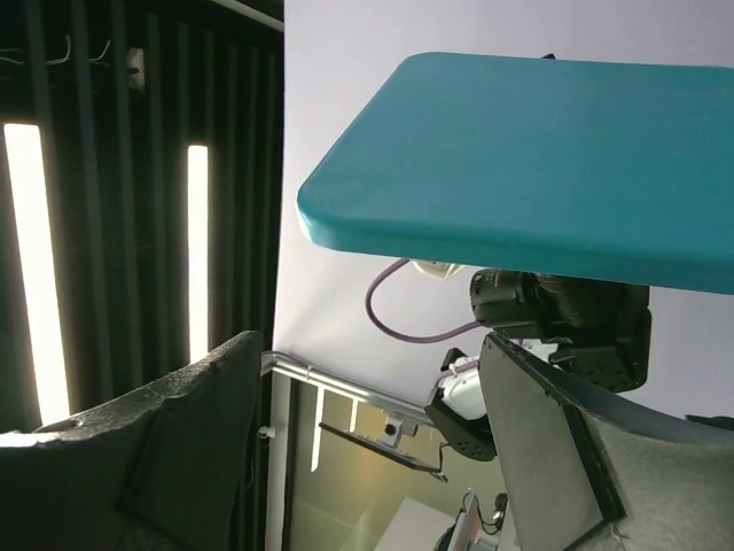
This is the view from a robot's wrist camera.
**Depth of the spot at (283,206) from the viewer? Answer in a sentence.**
The camera is separated from the spot at (283,206) by 0.991 meters.

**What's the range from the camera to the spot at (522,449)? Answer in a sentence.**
The image puts the spot at (522,449) at a depth of 0.103 meters.

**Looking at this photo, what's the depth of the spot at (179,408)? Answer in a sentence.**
The spot at (179,408) is at a depth of 0.088 meters.

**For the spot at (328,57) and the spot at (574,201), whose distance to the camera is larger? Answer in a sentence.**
Measured from the camera, the farther of the spot at (328,57) and the spot at (574,201) is the spot at (328,57).

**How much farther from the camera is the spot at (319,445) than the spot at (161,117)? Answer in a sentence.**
Along the depth axis, the spot at (319,445) lies beyond the spot at (161,117) by 1.162 meters.

